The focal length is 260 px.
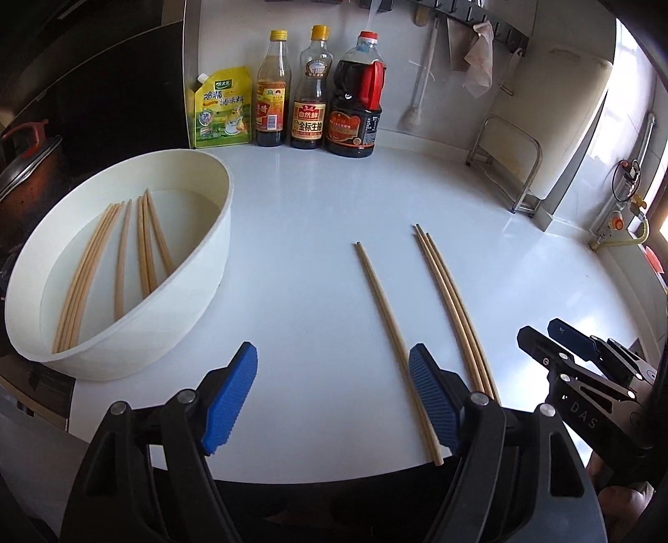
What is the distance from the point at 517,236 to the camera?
37.8 cm

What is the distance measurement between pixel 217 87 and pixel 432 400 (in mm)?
598

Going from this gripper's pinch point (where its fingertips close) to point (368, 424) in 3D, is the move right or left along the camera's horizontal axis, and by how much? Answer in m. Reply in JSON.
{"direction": "right", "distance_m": 0.026}

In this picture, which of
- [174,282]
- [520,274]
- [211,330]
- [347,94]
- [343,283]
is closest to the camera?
[174,282]

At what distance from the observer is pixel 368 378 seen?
19.2cm

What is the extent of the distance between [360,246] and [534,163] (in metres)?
0.423

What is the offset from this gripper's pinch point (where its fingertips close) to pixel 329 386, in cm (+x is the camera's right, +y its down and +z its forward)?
(-0.3, 4.6, 5.4)

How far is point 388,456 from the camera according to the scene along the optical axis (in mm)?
152

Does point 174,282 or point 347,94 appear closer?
point 174,282

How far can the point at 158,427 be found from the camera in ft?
0.192

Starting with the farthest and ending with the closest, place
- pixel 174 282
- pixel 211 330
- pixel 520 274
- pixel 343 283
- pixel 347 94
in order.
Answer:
1. pixel 347 94
2. pixel 520 274
3. pixel 343 283
4. pixel 211 330
5. pixel 174 282

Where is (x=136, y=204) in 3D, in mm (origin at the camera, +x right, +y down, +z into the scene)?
(-266, -103, 258)

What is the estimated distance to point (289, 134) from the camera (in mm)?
464

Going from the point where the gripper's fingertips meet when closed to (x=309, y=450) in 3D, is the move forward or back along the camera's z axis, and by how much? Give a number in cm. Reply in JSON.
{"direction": "forward", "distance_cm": 1.9}

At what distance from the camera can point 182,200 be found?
0.270m

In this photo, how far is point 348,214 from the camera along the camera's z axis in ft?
1.076

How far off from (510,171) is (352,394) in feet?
1.825

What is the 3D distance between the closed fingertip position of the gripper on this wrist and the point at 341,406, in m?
0.074

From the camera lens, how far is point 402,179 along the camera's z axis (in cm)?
42.6

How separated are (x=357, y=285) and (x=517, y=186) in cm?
51.3

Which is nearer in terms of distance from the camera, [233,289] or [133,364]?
[133,364]

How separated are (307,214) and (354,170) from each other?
0.167 metres

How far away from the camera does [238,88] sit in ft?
1.269

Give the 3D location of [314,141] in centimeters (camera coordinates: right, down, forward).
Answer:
(-3.8, -27.2, 45.0)

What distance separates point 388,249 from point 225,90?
46.7cm

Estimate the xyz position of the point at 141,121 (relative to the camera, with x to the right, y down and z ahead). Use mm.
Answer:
(-387, -321, 329)

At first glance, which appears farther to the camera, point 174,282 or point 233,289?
point 233,289
